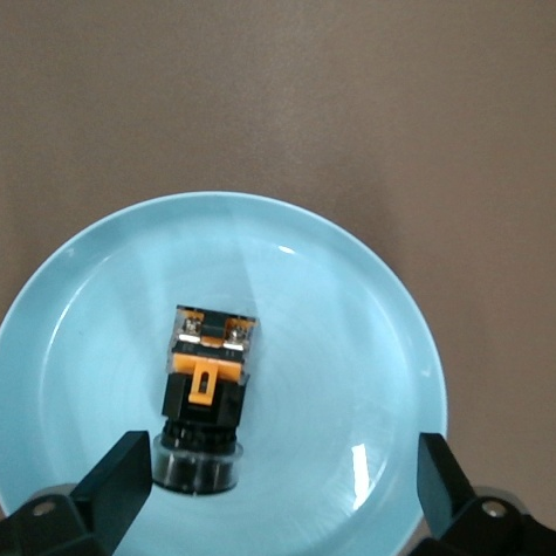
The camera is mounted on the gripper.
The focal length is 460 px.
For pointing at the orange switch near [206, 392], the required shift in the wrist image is up.
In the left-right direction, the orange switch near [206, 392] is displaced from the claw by 0.03 meters left.
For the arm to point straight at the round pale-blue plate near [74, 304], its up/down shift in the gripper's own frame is 0.05 meters up.
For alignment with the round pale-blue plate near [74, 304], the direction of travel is left.
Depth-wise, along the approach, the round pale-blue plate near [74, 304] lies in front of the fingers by 0.03 meters.
